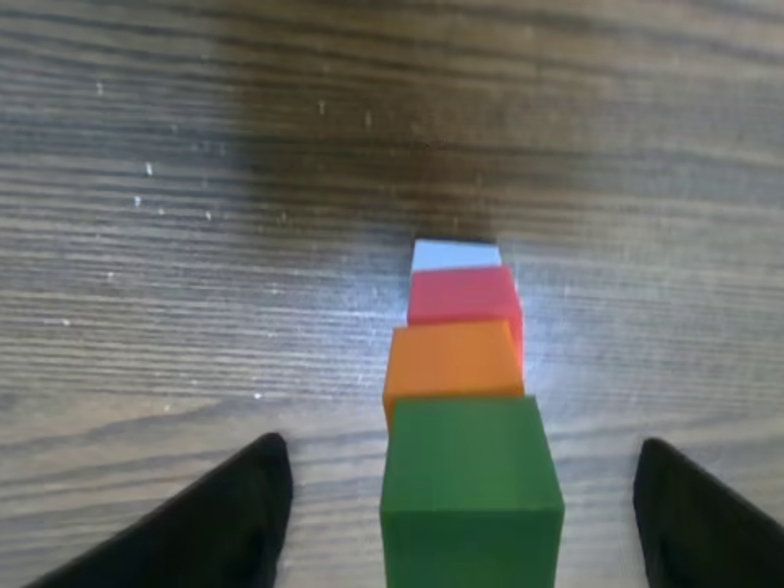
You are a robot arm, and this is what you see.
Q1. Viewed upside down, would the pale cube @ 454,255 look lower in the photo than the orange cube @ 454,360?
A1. Yes

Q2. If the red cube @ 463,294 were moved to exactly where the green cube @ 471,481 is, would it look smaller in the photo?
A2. No

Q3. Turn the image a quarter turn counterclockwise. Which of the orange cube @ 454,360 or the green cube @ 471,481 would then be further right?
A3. The green cube

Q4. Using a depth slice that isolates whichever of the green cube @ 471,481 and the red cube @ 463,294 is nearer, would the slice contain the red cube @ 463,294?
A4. No

